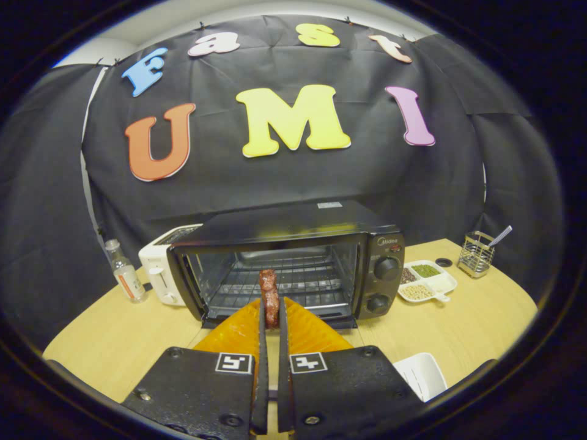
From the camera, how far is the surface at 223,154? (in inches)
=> approximately 23.1 inches
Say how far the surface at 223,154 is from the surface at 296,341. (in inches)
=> approximately 25.3 inches
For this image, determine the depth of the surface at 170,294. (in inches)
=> approximately 13.2 inches
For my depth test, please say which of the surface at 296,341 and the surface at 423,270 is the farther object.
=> the surface at 423,270
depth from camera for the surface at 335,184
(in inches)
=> approximately 24.6 inches
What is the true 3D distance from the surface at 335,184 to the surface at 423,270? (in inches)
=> approximately 15.9 inches
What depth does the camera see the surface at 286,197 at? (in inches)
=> approximately 24.7 inches
